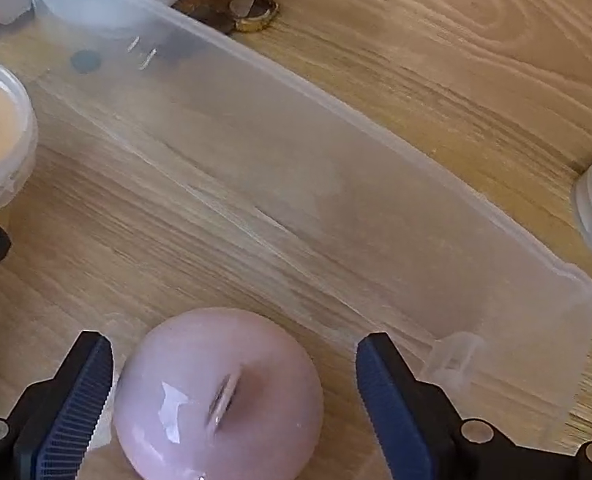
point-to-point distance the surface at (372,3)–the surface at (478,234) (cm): 16.6
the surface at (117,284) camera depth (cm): 16.3
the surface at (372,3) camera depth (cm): 22.9
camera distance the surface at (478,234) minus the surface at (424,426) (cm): 5.0
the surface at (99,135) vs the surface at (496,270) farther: surface at (99,135)
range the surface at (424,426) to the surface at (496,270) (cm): 7.2
